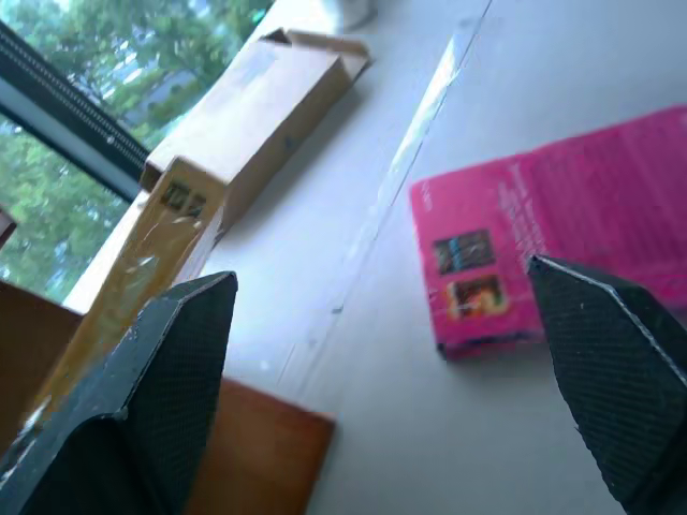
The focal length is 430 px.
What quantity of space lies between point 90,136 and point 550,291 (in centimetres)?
70.1

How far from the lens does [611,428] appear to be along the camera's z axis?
7.2 centimetres

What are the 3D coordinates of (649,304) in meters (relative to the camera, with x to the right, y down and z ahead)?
(0.051, 0.007, 0.069)

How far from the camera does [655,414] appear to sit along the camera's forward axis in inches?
2.43

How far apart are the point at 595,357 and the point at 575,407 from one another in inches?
0.51

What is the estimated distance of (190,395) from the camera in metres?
0.073

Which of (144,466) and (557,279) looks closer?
(144,466)

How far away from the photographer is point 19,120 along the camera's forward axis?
65.5 centimetres

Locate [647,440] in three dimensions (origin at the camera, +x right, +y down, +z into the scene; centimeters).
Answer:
(4.6, 2.8, 6.3)

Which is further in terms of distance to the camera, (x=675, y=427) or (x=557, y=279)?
(x=557, y=279)

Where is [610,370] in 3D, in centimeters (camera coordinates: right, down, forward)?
(4.6, 1.9, 7.2)

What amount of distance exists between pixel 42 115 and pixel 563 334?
766 mm

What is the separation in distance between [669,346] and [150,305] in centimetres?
8.4

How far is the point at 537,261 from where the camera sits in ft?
0.332

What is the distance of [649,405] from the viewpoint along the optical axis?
0.205ft

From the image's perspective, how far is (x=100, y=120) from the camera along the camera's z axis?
2.024ft

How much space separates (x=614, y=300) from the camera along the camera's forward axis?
7.1 cm

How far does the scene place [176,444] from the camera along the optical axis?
6.8 cm
